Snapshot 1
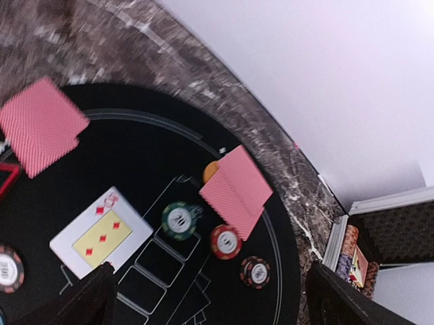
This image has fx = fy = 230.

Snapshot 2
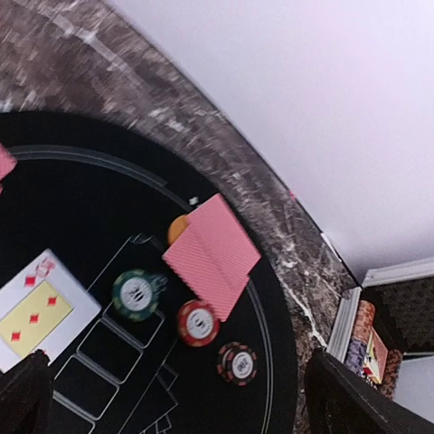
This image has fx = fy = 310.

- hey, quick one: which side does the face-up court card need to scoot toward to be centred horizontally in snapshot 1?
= right
